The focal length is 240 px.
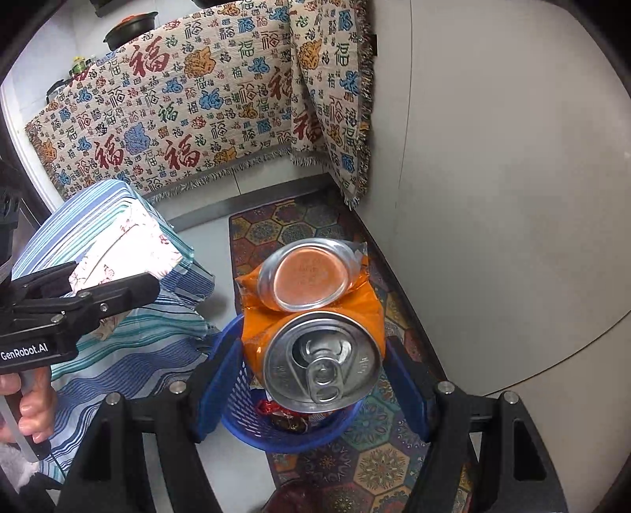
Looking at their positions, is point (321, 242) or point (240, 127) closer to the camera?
point (321, 242)

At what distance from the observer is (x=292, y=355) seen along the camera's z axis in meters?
0.098

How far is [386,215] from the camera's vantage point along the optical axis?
563 millimetres

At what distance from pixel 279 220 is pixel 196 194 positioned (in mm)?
344

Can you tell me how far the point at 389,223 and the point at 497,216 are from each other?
33.4cm

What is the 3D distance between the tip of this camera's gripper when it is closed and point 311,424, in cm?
45.1

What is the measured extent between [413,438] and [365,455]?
124 mm

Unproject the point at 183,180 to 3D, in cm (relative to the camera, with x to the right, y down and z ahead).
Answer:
(-45.2, -32.6, 72.8)

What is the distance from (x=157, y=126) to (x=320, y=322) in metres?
0.816

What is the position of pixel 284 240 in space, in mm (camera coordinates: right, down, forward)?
(-96, -114, 866)

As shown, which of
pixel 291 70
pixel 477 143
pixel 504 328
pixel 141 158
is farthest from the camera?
pixel 141 158

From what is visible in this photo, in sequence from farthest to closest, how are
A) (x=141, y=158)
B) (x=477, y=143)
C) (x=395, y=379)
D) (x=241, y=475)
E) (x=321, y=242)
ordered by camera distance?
(x=141, y=158) > (x=241, y=475) > (x=477, y=143) > (x=321, y=242) > (x=395, y=379)

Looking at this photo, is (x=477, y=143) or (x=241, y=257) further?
(x=241, y=257)

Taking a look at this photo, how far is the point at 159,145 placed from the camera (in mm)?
593

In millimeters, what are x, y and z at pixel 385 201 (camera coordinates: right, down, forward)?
(177, -170, 543)

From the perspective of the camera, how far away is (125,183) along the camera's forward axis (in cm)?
37.0

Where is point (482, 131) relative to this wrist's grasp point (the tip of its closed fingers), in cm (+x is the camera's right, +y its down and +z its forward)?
(20.6, -20.8, 7.3)

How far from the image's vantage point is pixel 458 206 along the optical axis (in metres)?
0.303

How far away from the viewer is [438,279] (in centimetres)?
41.7

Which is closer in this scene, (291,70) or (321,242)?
(321,242)

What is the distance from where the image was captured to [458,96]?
0.208 metres

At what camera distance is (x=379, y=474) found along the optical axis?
0.403 metres

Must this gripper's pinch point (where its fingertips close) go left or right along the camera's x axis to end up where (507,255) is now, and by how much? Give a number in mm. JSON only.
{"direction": "right", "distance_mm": 243}

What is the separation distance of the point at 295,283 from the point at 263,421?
0.480m

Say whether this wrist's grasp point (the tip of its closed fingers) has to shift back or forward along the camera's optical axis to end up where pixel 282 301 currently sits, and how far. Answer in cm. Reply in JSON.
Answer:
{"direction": "back", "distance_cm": 2.5}

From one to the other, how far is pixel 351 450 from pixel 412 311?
37.2cm

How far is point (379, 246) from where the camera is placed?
66.1 cm
